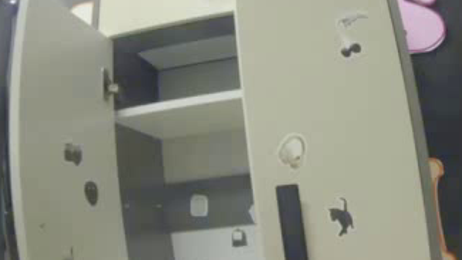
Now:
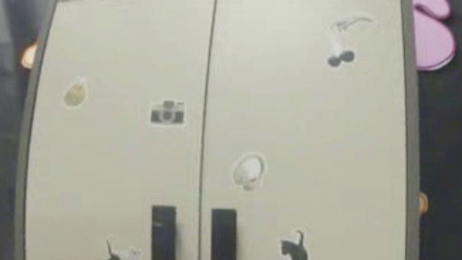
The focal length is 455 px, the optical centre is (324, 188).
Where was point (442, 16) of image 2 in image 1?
[429, 2]
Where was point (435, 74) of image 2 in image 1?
[431, 54]
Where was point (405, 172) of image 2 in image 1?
[414, 145]
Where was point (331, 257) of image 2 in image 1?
[367, 218]
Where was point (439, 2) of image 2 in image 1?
out of view
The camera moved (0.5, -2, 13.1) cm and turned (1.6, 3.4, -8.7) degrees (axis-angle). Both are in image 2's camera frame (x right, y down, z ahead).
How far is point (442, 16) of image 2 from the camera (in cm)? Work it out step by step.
Match in image 1: (429, 2)
Lens distortion: too large to triangulate
Depth by eye ≈ 96.6 cm
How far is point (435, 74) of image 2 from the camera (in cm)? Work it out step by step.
Match in image 1: (431, 54)
Lens distortion: too large to triangulate
Depth by eye ≈ 96.0 cm
